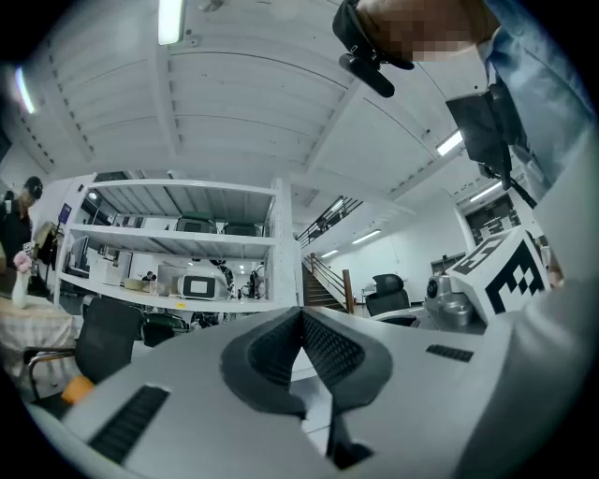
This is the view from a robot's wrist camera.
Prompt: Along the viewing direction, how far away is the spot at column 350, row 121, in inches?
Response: 52.2 inches

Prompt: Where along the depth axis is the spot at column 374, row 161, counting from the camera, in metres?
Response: 1.905 metres

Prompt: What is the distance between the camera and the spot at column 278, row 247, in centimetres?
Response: 93.5 centimetres

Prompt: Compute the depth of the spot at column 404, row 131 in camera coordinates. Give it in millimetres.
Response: 1335 millimetres

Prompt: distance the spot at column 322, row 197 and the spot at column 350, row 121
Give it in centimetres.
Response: 344.8 centimetres

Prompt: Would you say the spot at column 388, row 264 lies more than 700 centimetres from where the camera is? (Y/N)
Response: N

